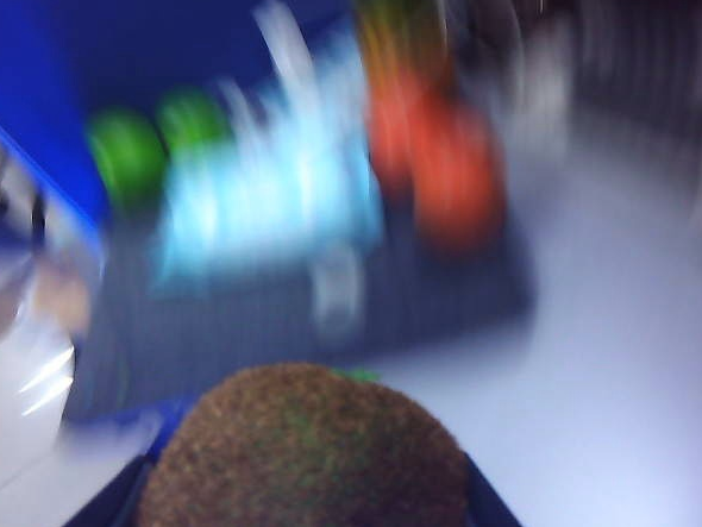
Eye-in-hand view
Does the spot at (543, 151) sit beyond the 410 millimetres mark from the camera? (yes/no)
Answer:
Yes
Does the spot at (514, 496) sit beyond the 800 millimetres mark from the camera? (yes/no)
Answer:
No
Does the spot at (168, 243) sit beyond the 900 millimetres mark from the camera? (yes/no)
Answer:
No
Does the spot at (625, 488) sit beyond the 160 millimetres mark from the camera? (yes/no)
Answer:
Yes
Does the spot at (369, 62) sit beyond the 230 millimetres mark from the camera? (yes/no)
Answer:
Yes
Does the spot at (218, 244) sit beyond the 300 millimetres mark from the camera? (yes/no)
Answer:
Yes
